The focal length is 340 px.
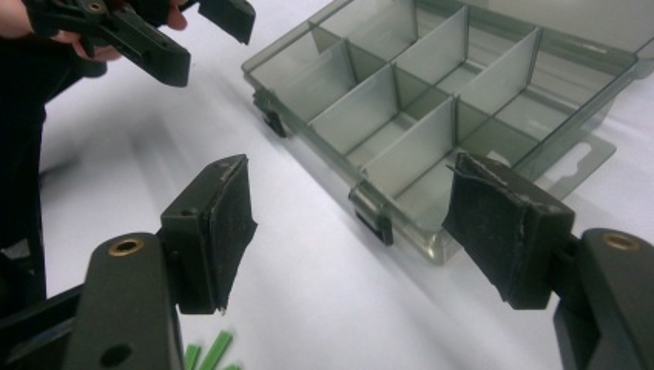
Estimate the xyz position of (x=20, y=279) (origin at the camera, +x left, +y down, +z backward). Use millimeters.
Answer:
(255, 78, -278)

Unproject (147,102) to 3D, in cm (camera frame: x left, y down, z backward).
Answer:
(19.0, -8.9, -35.5)

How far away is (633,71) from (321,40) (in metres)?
0.19

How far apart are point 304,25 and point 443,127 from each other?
146 millimetres

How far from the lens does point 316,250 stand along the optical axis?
194mm

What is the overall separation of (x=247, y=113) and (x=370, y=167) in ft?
0.53

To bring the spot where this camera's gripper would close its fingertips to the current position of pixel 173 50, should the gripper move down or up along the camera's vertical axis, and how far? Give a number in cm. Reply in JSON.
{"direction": "up", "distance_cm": 7.5}

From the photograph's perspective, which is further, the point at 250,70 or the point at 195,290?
the point at 250,70

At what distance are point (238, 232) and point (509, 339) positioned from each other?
0.13 m

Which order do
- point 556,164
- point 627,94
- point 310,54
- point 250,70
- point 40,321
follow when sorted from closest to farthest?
1. point 40,321
2. point 556,164
3. point 627,94
4. point 250,70
5. point 310,54

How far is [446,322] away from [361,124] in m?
0.12

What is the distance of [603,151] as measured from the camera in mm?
139

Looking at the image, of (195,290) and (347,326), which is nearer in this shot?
(195,290)

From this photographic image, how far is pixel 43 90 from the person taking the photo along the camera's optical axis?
0.862 feet

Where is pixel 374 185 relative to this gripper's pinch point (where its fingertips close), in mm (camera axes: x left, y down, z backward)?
(-14, -8, -45)

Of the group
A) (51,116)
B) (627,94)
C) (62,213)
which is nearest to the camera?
(627,94)

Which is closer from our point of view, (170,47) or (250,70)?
(170,47)

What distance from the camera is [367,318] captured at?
0.540ft

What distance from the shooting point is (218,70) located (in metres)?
0.34

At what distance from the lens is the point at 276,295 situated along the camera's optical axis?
0.19 meters

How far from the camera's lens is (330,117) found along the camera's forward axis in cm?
19.7

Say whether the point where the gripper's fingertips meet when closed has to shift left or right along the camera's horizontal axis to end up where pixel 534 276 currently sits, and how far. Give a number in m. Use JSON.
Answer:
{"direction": "right", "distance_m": 0.036}

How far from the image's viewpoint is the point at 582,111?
146mm

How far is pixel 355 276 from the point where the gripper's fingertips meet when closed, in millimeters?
77

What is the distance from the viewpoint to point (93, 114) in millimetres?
379

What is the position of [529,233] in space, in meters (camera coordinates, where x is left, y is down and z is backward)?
(-0.043, 0.010, -0.070)

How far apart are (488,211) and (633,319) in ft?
0.12
